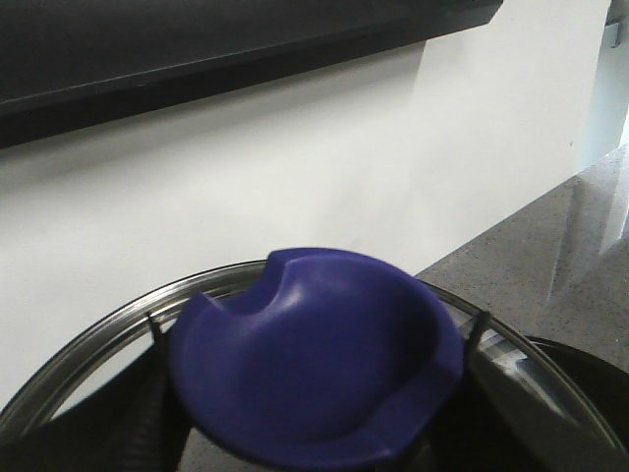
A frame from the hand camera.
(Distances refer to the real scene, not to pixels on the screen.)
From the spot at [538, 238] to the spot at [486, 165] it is 130mm.
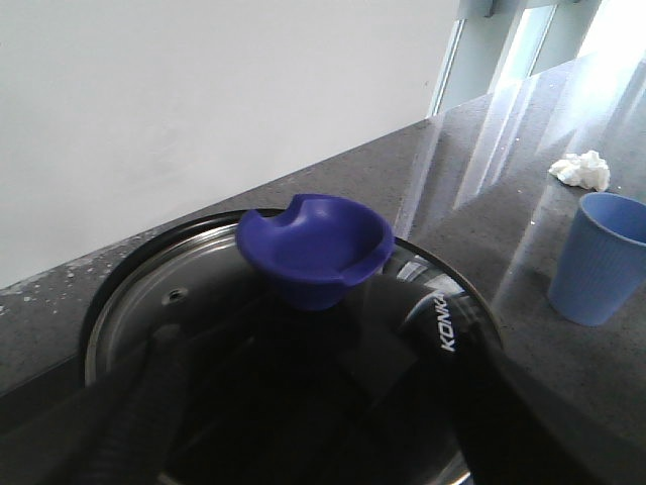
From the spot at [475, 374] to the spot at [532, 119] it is 896mm.
